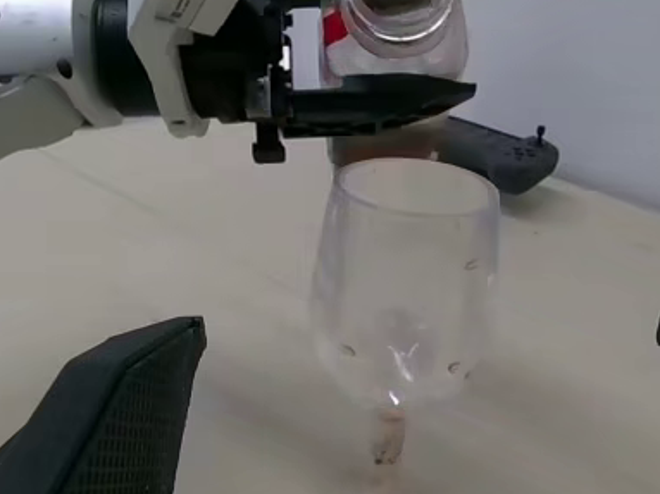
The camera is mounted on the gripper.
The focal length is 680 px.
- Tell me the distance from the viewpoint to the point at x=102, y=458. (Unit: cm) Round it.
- 7 centimetres
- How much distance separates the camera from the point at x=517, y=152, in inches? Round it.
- 25 inches
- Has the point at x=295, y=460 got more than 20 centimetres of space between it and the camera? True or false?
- true
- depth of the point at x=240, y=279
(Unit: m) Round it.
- 0.51 metres
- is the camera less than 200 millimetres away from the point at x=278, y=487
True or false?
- false
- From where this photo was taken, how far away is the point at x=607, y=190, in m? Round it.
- 0.72 metres
